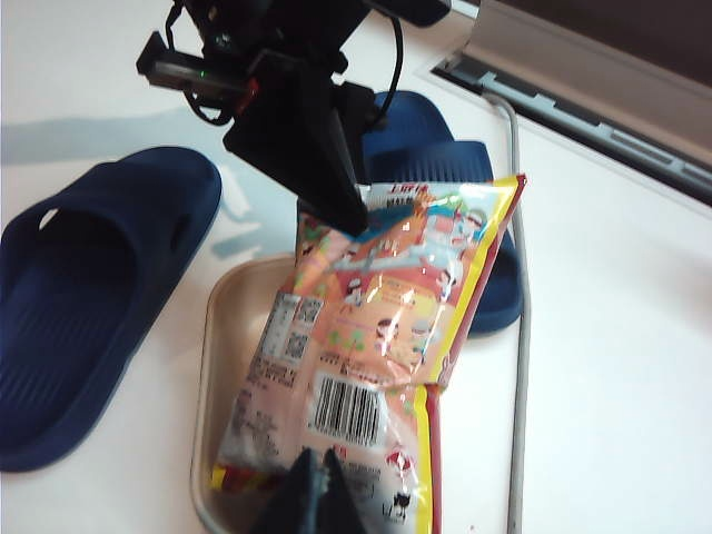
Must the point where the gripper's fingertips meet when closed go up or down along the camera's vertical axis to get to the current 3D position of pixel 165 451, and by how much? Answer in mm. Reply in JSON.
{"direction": "down", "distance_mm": 82}

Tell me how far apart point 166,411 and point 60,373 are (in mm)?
70

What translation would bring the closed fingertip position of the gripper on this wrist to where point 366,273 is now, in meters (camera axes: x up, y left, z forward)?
(0.034, -0.011, 0.135)

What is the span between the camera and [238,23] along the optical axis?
0.26 meters

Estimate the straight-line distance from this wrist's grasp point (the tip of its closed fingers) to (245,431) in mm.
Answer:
151

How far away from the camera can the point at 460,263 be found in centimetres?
22.0

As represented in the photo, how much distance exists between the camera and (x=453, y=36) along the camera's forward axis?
2.129 feet

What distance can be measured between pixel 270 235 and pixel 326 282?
0.686 feet

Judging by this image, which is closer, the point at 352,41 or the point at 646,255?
the point at 646,255

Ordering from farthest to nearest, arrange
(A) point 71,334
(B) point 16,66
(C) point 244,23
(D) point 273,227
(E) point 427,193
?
1. (B) point 16,66
2. (D) point 273,227
3. (A) point 71,334
4. (C) point 244,23
5. (E) point 427,193

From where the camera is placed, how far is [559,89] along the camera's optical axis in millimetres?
594

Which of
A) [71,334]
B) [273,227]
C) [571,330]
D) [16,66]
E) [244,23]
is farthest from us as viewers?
[16,66]

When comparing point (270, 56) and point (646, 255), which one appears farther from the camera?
point (646, 255)

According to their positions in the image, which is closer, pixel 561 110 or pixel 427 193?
pixel 427 193

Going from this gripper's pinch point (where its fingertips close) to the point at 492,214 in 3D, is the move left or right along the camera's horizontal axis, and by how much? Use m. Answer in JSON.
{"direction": "right", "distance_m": 0.067}

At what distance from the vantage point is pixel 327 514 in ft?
0.26

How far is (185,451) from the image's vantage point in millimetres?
326

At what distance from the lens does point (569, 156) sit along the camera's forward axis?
0.52 meters

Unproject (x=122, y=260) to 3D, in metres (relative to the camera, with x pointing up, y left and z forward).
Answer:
(0.003, 0.183, 0.389)

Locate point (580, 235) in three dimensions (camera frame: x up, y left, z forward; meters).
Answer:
(0.027, -0.196, 0.457)

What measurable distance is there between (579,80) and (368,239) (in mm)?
466

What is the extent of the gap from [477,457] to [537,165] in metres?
0.30

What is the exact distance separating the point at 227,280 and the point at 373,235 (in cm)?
14.8

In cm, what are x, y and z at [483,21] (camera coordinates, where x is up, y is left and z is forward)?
(29.5, -14.6, 61.5)

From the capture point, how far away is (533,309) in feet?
1.33

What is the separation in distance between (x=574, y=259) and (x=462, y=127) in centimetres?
19.0

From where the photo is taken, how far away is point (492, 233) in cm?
22.4
